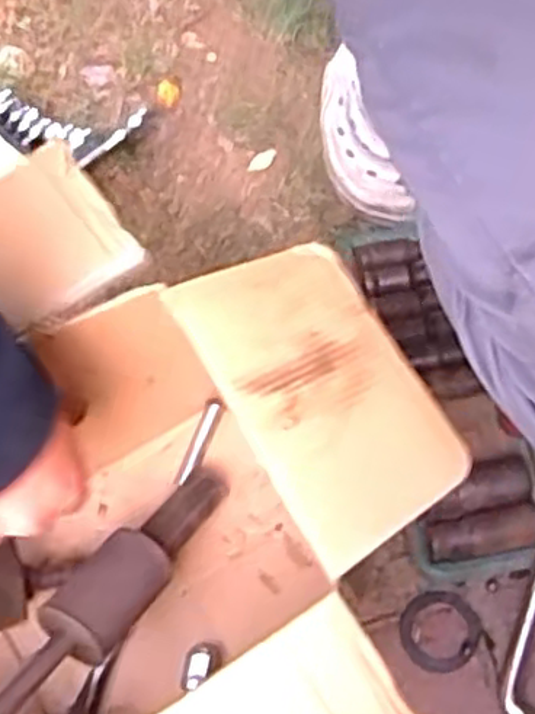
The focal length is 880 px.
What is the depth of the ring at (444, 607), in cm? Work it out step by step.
Edges: (398, 632), (484, 632)
Actual size ≈ 6.0 cm
Size in the image = 484 - 398 = 86 px
Depth = focal length × actual size / size in the image = 880 × 6.0 / 86 = 61.4 cm
